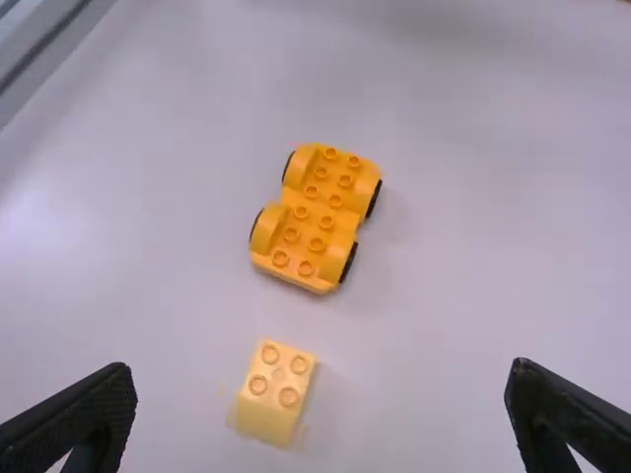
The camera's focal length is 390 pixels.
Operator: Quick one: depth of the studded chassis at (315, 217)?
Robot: Estimated at 234 mm.
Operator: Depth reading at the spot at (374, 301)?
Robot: Somewhere near 236 mm.
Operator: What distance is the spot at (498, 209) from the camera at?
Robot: It's roughly 268 mm from the lens.
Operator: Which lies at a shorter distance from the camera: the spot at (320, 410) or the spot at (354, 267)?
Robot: The spot at (320, 410) is in front.
